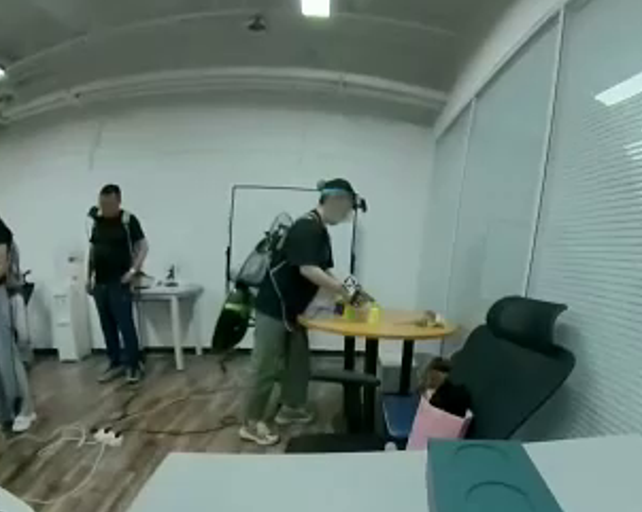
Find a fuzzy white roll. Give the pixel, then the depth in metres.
I don't see the fuzzy white roll anywhere in the frame.

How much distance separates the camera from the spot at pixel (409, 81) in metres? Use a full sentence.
The depth of the spot at pixel (409, 81) is 3.55 m.

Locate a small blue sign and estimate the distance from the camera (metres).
There isn't a small blue sign in this view.

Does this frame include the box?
yes

